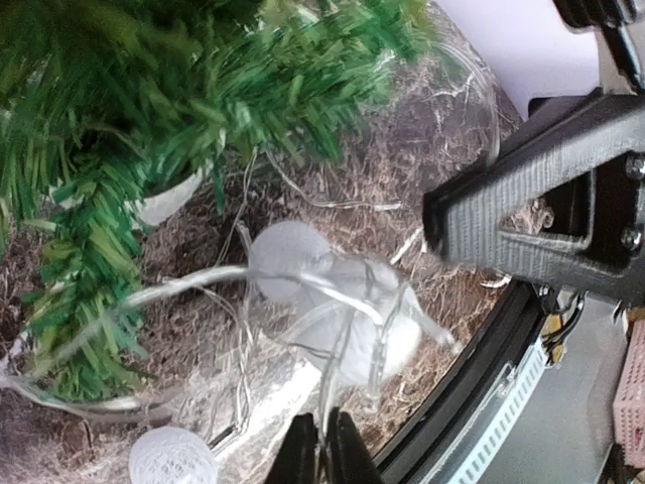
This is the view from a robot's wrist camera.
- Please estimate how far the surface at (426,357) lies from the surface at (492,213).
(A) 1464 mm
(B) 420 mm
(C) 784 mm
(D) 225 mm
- (D) 225 mm
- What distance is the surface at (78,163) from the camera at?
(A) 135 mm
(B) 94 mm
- (B) 94 mm
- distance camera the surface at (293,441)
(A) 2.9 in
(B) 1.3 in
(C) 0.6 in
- (A) 2.9 in
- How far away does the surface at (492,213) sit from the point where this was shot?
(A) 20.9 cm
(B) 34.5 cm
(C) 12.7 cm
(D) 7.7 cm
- (D) 7.7 cm
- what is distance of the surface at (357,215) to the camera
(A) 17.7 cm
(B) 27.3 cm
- (B) 27.3 cm
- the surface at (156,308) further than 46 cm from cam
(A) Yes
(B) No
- (B) No
